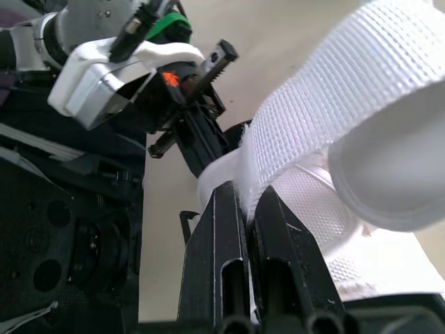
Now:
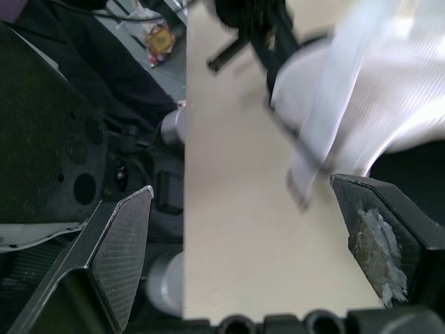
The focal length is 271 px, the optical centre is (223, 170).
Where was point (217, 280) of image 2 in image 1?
out of view
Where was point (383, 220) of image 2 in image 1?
on the gripper
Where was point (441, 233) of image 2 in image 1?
on the gripper
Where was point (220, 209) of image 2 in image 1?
[166, 293]
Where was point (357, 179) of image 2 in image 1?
on the gripper
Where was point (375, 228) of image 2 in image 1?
on the gripper
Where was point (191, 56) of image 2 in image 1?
hidden
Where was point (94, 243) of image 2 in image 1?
on the gripper
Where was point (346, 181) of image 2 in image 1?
on the gripper
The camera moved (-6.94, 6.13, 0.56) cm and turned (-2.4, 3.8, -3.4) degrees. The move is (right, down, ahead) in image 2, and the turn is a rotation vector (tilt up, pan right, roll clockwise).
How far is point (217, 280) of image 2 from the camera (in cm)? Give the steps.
Same point in image 1: out of view, so can't triangulate
Depth by eye: about 21.2 cm
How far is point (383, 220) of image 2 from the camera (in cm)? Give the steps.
Same point in image 1: it moves with the camera, so can't triangulate
Depth by eye: about 7.2 cm
